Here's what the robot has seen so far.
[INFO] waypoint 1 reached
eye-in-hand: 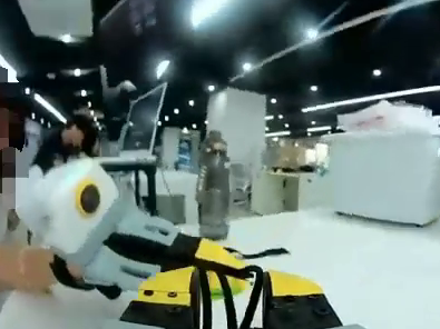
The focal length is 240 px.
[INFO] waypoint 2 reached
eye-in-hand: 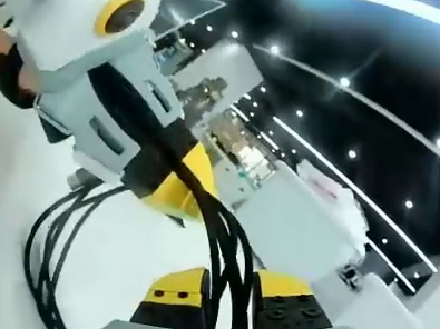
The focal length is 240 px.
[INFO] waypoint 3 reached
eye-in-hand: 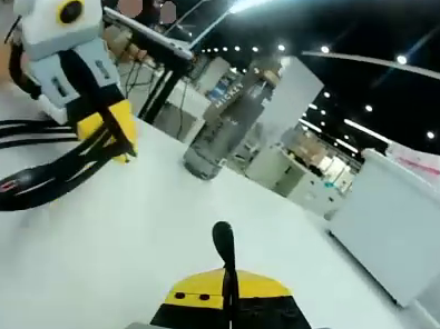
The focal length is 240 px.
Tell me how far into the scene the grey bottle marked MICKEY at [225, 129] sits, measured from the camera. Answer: 390 millimeters
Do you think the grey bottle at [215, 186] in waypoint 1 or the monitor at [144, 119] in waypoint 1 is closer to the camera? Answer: The grey bottle
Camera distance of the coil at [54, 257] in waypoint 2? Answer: 149 millimeters
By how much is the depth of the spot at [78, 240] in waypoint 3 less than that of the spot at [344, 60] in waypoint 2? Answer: 2615 millimeters
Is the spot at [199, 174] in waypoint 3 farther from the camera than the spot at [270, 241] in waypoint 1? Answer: No
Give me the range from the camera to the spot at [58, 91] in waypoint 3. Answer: 163 millimeters
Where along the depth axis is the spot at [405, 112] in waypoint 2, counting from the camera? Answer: 2280 millimeters
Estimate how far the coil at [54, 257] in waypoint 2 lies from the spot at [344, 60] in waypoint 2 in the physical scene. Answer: 3571 millimeters
